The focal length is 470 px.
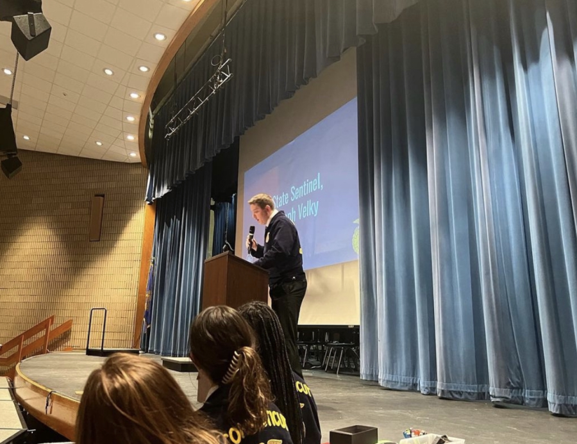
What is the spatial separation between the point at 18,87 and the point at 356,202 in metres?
5.65

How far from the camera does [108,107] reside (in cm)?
734

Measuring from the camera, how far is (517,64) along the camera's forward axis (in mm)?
3012

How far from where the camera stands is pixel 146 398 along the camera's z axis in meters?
0.61

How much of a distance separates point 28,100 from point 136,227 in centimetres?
310

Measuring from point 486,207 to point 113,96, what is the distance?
18.9 ft

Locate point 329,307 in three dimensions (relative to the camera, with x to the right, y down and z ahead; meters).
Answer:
(0.43, 0.91, 5.07)

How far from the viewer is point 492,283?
2.92 metres

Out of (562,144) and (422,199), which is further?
(422,199)

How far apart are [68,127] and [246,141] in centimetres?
339

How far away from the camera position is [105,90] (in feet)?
22.4

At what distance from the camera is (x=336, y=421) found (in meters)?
2.16

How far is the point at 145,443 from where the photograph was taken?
0.60m

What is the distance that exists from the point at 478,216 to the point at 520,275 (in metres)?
0.47

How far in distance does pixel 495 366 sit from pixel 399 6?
99.7 inches

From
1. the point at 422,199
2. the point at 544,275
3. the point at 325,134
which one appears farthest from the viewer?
the point at 325,134

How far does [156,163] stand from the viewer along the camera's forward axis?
28.5ft

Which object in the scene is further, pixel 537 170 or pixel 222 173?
pixel 222 173

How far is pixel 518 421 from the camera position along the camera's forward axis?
7.53ft

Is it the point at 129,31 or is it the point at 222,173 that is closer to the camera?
the point at 129,31

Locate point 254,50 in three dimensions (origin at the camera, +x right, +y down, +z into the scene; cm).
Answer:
(-38, -196, 542)

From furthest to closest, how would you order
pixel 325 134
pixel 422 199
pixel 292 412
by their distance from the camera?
pixel 325 134, pixel 422 199, pixel 292 412

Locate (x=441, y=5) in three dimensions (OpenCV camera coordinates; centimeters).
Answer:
(122, -173, 380)
